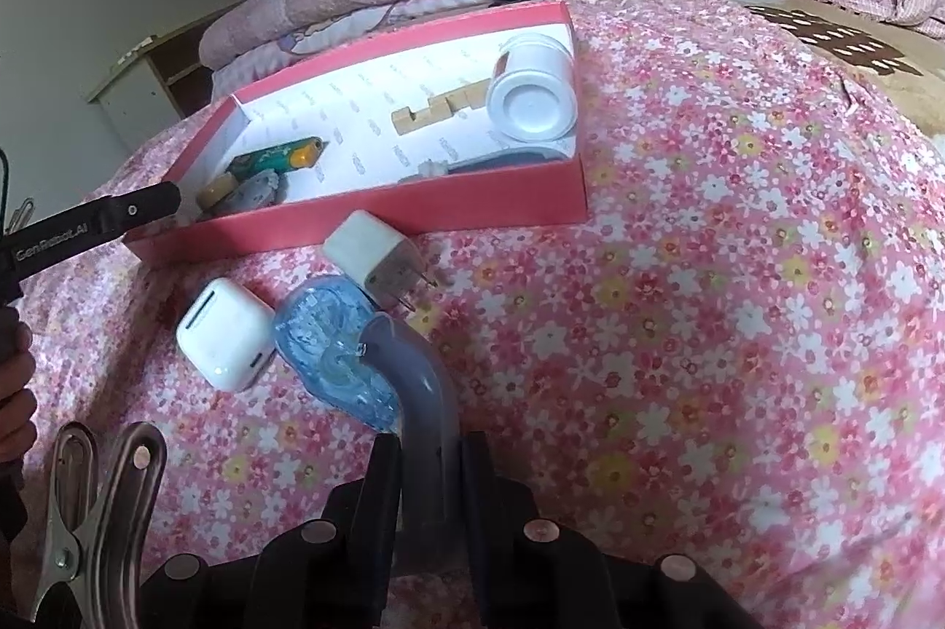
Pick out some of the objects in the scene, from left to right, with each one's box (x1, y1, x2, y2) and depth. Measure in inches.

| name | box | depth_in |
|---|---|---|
| pink box | [125, 1, 588, 265] | 5.9 |
| blue plastic object | [273, 275, 399, 432] | 6.6 |
| white power adapter | [322, 210, 436, 309] | 6.2 |
| wooden puzzle piece | [391, 79, 490, 135] | 8.8 |

